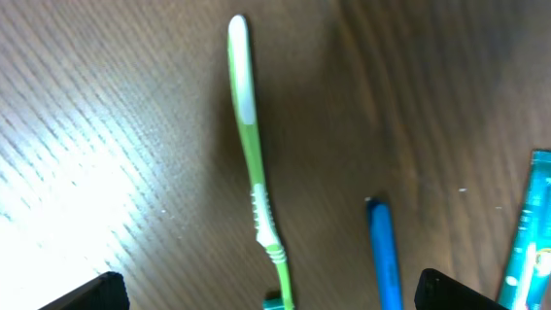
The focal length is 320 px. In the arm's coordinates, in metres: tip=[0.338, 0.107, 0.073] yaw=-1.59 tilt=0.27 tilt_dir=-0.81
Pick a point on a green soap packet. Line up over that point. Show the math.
Green soap packet: at (547, 193)
Spot straight below the gripper: (233, 196)
Gap right in the image ≈ 0.196 m
Gap up in the image ≈ -0.003 m
Image right, in the arm's axes = (cos(yaw), sin(yaw)) = (cos(-1.59), sin(-1.59)) = (-0.019, -1.000)
Image up, in the arm's axes = (-sin(yaw), cos(yaw)) = (1.000, -0.019)
Move = gap right × image right + gap up × image up = 0.196 × (-0.019, -1.000) + (-0.003) × (1.000, -0.019) = (-0.007, -0.196) m
Goal = tip + move = (0.338, 0.107) + (-0.007, -0.196) = (0.331, -0.089) m
Distance to move = √((-0.007)² + (-0.196)²) = 0.196 m
Already lined up (within 0.02 m)? 0.196 ≥ 0.02, so no
